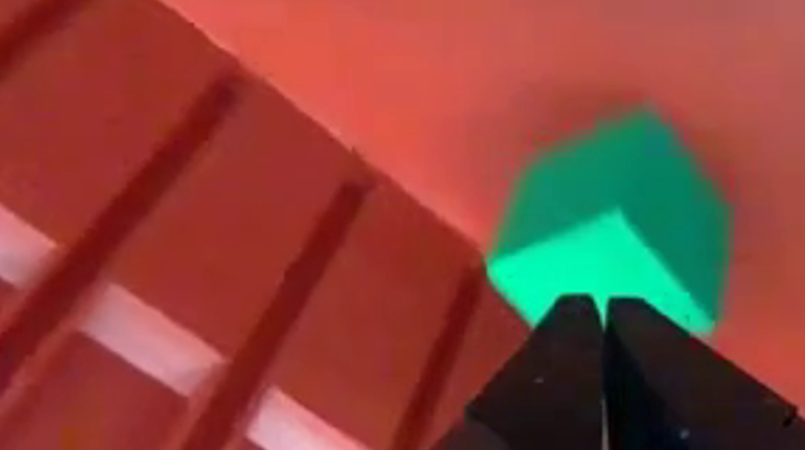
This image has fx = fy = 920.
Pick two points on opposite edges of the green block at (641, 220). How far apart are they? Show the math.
Actual span ≈ 4.2 cm
Edges: (509, 211), (728, 226)
Span in pixels = sqrt((728 - 509)^2 + (226 - 211)^2) = 220 px
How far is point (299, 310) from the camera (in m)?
0.167
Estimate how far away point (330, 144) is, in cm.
19.2
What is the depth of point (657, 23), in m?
0.159
